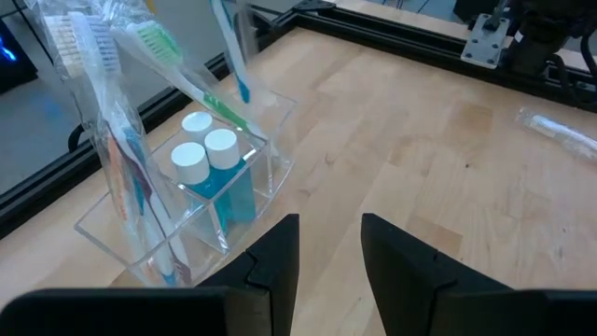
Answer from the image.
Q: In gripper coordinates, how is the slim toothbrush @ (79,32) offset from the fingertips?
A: 4.5 in to the left, 2.7 in up, 2.3 in forward.
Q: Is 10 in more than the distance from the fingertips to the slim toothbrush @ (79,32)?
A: Yes.
